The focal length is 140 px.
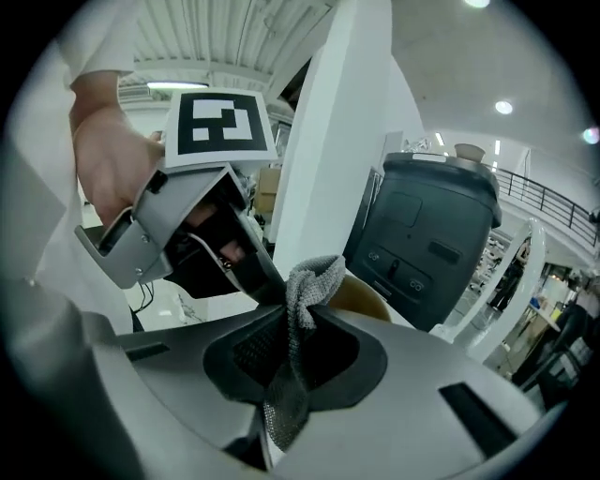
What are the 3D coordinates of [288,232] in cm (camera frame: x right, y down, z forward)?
(-4.5, -2.3, 58.0)

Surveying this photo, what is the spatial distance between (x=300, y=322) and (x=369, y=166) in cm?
60.3

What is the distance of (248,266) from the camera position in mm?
109

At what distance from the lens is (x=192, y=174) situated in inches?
2.90

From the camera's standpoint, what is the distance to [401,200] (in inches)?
20.68

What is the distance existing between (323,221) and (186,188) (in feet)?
1.524

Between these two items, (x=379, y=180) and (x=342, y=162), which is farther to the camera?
(x=379, y=180)

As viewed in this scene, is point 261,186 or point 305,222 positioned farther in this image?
point 261,186

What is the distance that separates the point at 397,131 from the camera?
1407 mm

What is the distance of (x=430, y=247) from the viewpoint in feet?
1.370

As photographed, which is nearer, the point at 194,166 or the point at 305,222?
the point at 194,166

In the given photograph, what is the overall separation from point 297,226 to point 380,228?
15.89 inches

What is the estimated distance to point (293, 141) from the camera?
46.55 inches

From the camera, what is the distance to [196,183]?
2.96 inches

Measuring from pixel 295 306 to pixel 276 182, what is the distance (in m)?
1.502

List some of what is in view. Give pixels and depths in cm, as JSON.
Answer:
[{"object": "grey knitted cloth", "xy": [305, 291], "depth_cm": 7.9}]

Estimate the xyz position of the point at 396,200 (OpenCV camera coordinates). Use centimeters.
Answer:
(42.9, -17.1, 55.1)

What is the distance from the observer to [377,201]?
64.5cm
